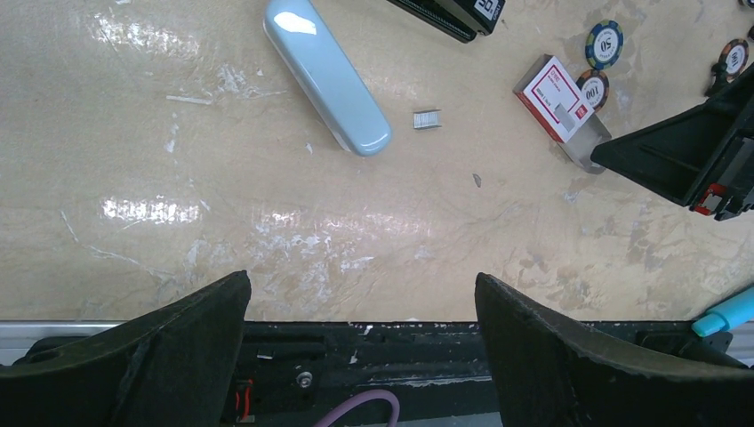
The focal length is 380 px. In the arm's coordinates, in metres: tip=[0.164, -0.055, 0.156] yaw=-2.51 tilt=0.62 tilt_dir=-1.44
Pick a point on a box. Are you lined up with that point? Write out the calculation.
Box: at (548, 92)
Where the gripper would land if it went straight down: (303, 191)
Offset right in the image ≈ 0.198 m
Offset up in the image ≈ 0.072 m
Image right, in the arm's axes = (cos(yaw), sin(yaw)) = (cos(-2.51), sin(-2.51)) = (-0.807, -0.590)
Image up, in the arm's axes = (-sin(yaw), cos(yaw)) = (0.590, -0.807)
Move = offset right × image right + offset up × image up = 0.198 × (-0.807, -0.590) + 0.072 × (0.590, -0.807) = (-0.117, -0.175) m
Target = tip + move = (0.164, -0.055) + (-0.117, -0.175) = (0.047, -0.230) m
Distance to move = √((-0.117)² + (-0.175)²) = 0.211 m
Lined up (within 0.02 m)? 0.211 ≥ 0.02, so no
